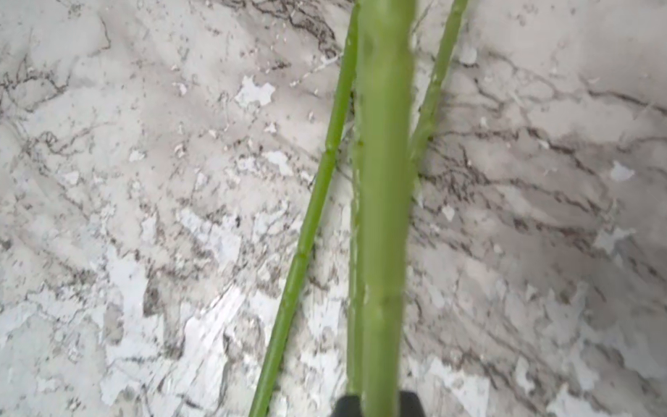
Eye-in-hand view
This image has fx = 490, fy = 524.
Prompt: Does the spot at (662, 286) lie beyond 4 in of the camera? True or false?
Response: true

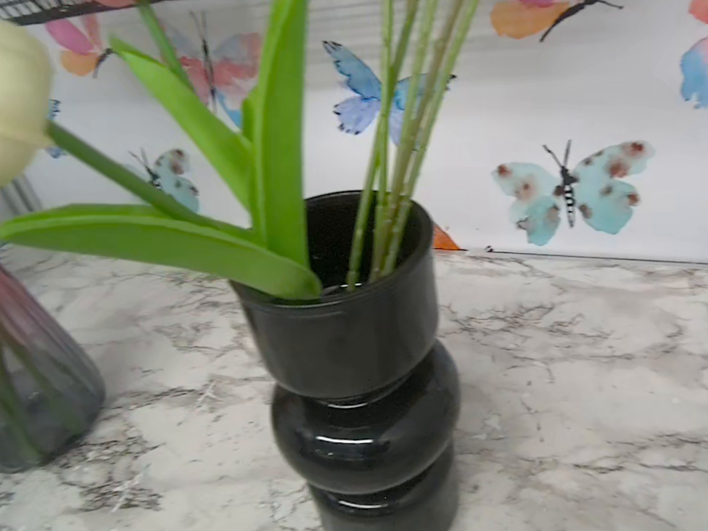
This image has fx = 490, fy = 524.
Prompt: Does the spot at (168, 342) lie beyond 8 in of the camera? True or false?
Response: true

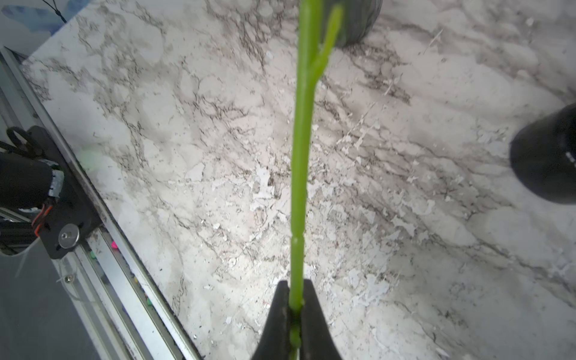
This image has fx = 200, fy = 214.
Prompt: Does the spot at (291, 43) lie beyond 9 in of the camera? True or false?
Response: true

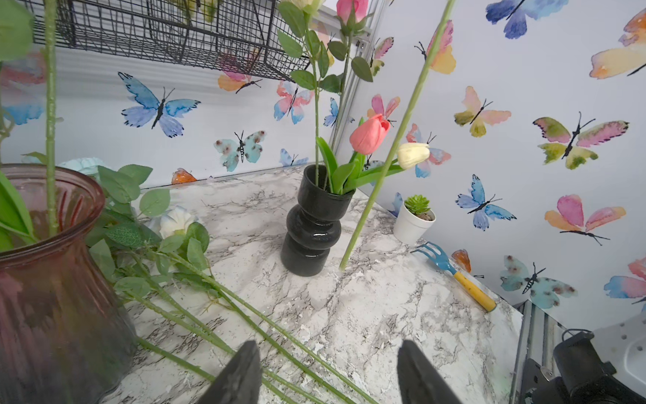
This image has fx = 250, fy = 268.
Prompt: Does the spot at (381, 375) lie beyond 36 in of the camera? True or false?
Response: false

